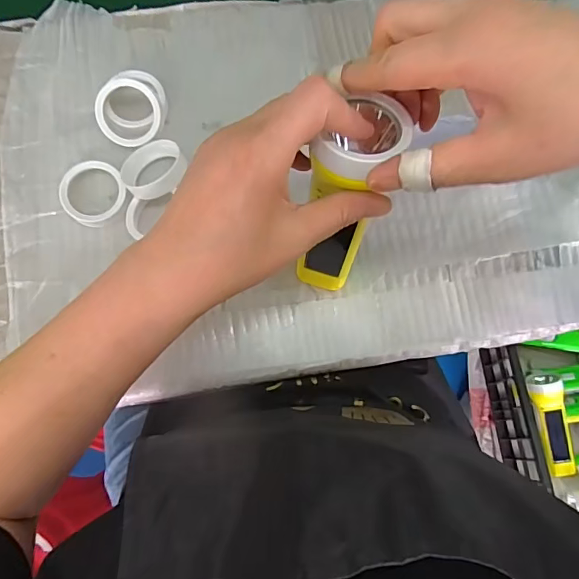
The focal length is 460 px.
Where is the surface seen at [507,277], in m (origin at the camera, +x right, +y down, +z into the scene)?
(0.186, -0.011, 0.396)

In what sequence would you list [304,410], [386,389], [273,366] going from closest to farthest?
1. [304,410]
2. [273,366]
3. [386,389]

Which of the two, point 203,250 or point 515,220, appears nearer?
point 203,250

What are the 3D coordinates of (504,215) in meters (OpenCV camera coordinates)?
(0.189, -0.065, 0.406)

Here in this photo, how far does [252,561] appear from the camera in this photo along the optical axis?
0.584 ft

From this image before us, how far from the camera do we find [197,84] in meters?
0.403

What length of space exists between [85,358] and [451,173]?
7.96 inches

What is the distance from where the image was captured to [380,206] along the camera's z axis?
25.4 cm

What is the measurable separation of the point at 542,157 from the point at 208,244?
0.150 meters

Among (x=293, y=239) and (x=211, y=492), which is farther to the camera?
(x=293, y=239)

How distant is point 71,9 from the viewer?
39.8 centimetres

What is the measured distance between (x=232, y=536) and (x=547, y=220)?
0.366m

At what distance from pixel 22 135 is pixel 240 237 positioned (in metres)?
0.280

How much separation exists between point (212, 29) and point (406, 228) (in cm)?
24.1

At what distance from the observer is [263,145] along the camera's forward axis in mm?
209

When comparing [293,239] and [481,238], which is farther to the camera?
[481,238]

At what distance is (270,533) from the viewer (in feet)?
0.621

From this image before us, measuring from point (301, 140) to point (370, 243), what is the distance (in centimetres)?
19.8

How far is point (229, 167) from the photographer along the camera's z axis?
0.215m

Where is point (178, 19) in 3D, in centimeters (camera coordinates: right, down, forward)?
(-9.7, -23.6, 40.4)

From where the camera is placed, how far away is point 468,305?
390 millimetres

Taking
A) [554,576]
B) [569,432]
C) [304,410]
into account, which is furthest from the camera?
[569,432]

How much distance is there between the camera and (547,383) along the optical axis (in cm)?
74.6
